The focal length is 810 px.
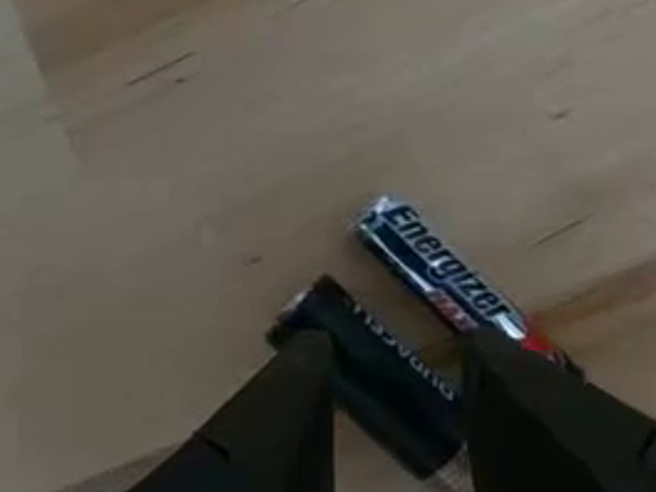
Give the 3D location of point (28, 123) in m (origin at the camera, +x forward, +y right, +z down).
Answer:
(0.130, -0.049, -0.020)

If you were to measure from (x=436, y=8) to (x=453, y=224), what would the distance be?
0.036m

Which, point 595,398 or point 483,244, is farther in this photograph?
point 483,244

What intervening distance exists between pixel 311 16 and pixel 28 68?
47 millimetres

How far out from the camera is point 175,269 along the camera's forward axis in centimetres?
13.2

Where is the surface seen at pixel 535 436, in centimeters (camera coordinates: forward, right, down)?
(7.9, 2.0, 1.8)

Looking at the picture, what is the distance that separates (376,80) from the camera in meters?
0.131

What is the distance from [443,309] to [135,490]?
0.234ft

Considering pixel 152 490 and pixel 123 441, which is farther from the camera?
pixel 123 441

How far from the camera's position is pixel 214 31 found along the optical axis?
0.130m

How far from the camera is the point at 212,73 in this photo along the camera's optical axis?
13.1 centimetres

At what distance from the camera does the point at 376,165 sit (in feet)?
0.434

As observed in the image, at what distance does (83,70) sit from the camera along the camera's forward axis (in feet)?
0.427

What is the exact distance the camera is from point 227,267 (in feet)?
0.434

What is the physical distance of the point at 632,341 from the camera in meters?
0.135

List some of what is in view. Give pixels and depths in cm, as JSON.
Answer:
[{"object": "dark battery", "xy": [381, 383], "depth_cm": 12.5}]

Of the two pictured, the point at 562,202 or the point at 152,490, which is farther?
the point at 562,202

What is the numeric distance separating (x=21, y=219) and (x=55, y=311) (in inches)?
0.64
